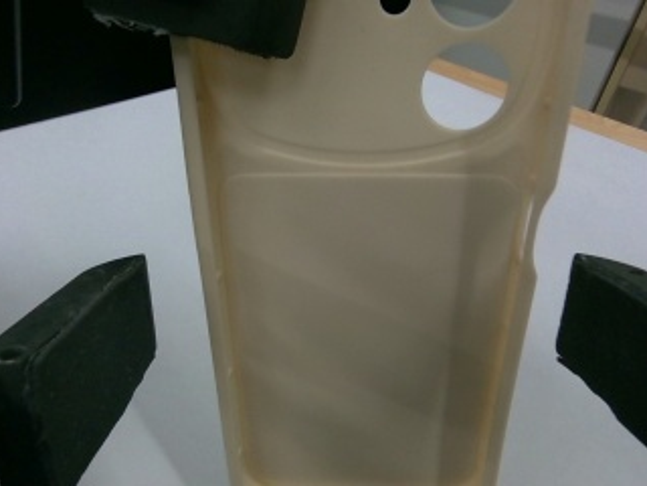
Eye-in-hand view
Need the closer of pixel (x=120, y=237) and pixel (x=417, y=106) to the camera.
Pixel (x=417, y=106).
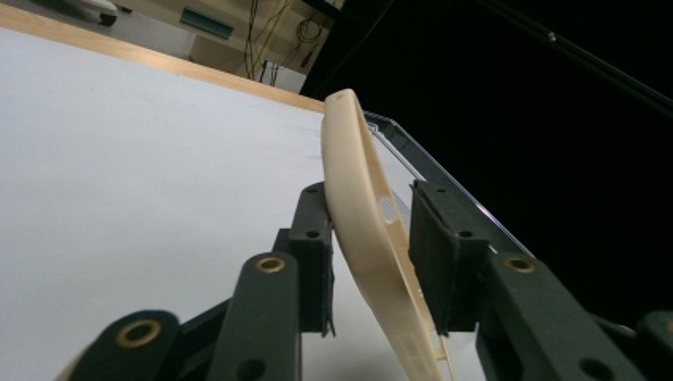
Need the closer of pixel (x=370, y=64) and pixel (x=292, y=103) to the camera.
Pixel (x=292, y=103).
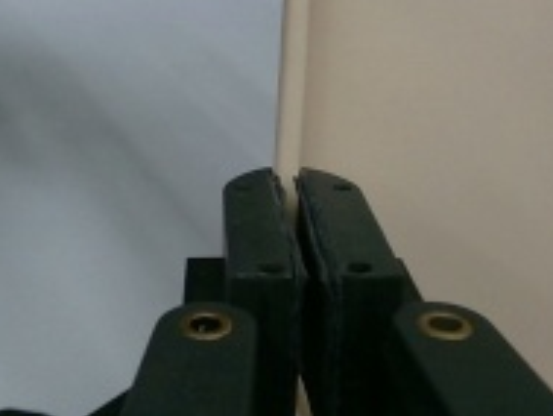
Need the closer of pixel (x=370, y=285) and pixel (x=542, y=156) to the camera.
Pixel (x=370, y=285).
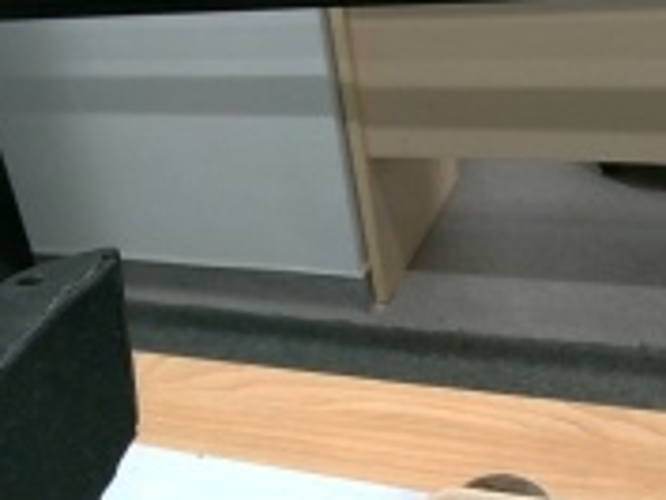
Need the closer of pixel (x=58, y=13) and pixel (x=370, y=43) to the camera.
Pixel (x=58, y=13).
